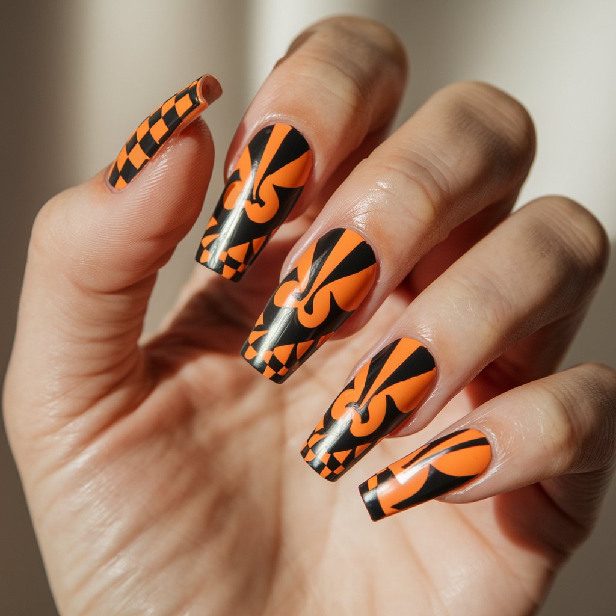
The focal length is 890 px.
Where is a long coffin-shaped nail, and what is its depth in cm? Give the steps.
Pixel: (256, 200)
Opposite edges: (215, 271), (296, 130)
Size in the image = √((296 - 215)² + (271 - 130)²) = 163 px
Real size ≈ 2.7 cm
Distance from the camera = focal length · real size / size in the image = 890 · 2.7 / 163 = 14.7 cm
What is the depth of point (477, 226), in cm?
16.7
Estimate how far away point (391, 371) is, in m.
0.14
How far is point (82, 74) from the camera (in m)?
0.20
